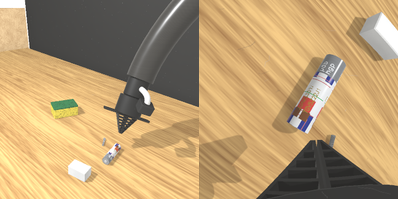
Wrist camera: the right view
<question>if the hand moves 6.8 cm straight ahead, does it still fall short of the battery
Yes or no?</question>
<answer>No</answer>
<question>is the gripper right of the block
Yes or no?</question>
<answer>No</answer>
<question>Which side of the fingers is the battery on, and how far over?</question>
<answer>Right: 0.4 cm</answer>
<question>would 5 cm of forward travel leave the gripper short of the block
Yes or no?</question>
<answer>Yes</answer>
